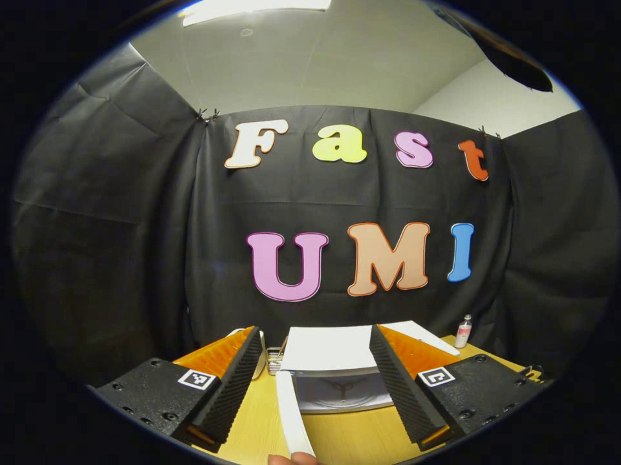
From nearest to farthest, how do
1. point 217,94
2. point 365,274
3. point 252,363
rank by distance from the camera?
1. point 252,363
2. point 365,274
3. point 217,94

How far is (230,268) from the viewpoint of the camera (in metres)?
0.748

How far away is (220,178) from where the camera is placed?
79.5cm

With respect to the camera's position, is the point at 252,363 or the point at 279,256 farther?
the point at 279,256

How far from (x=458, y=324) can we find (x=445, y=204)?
25.78 inches

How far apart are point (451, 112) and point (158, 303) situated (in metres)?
2.598

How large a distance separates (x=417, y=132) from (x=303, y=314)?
1074 mm

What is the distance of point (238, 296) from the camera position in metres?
0.735

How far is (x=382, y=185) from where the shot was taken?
768 millimetres

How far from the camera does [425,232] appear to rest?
729 millimetres

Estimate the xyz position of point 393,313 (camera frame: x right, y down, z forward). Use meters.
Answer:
(0.328, 0.364, 0.713)

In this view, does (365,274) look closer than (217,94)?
Yes

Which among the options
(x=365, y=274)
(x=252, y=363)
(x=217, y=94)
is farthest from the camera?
(x=217, y=94)

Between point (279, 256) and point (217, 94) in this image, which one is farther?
point (217, 94)

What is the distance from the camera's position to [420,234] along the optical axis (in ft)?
2.392

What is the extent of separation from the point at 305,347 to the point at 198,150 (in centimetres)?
99.0

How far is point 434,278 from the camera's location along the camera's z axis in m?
0.724

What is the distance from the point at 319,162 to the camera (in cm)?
79.7

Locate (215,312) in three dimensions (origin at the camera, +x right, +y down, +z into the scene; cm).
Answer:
(-38.9, 36.8, 72.4)

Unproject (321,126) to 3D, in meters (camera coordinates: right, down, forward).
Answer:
(0.050, -0.557, 0.836)

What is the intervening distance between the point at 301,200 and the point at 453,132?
95.8 cm

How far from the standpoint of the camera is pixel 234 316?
724mm

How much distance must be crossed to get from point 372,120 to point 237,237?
0.878 metres
